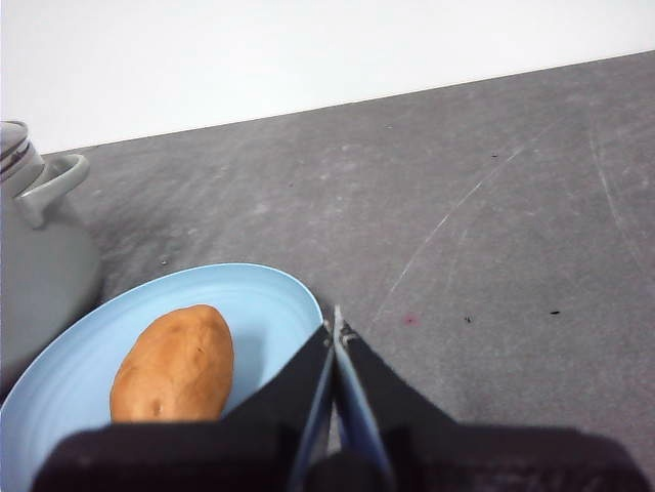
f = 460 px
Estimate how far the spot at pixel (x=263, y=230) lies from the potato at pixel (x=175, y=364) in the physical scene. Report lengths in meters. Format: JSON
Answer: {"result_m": 0.228}
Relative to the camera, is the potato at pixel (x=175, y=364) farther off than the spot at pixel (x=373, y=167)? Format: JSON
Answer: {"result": false}
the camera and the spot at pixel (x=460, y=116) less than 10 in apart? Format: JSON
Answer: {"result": false}
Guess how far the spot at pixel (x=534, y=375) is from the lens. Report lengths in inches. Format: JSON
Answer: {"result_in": 10.0}
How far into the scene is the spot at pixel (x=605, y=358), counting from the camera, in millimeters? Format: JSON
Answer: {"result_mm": 256}
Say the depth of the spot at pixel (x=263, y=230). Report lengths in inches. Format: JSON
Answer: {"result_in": 17.9}
